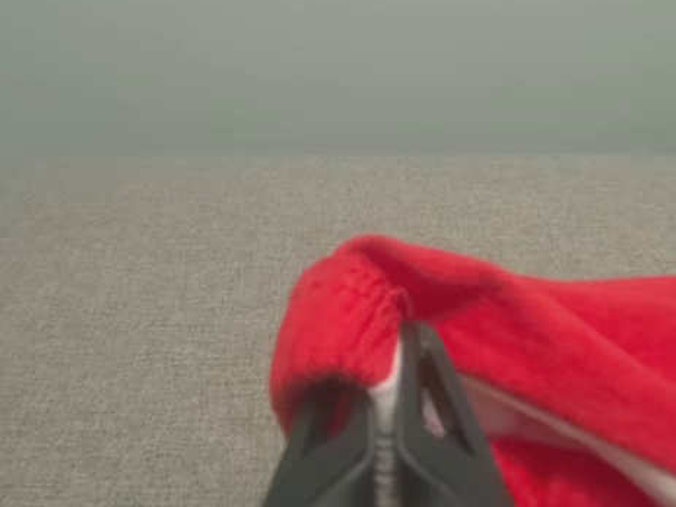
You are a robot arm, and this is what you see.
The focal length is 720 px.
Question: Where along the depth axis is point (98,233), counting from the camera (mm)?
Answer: About 305 mm from the camera.

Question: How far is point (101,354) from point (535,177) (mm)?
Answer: 215 mm or so.

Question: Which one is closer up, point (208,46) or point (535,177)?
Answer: The closer one is point (535,177).

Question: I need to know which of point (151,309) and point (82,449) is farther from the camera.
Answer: That would be point (151,309).

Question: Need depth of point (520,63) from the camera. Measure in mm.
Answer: About 626 mm.

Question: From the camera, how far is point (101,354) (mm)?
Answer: It's 237 mm away.

